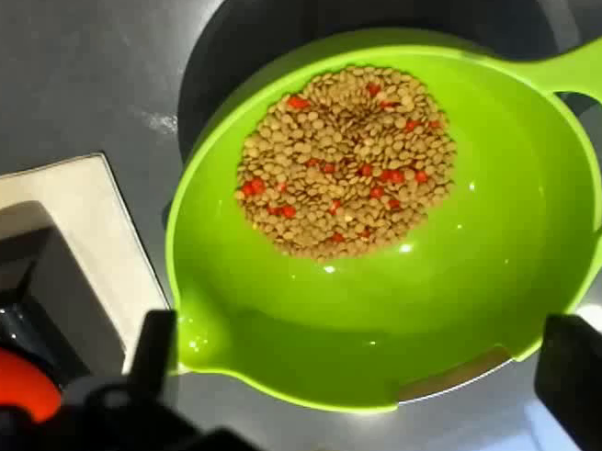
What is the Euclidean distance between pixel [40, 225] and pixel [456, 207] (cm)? I'd say 23.2 centimetres.
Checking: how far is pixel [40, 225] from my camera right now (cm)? Close to 37.9 centimetres.
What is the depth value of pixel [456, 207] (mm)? 365 millimetres or so.
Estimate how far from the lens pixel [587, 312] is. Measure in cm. It's roughly 43.3 centimetres from the lens.
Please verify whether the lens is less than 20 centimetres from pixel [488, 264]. No
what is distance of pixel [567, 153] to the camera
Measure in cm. 28.6 centimetres.
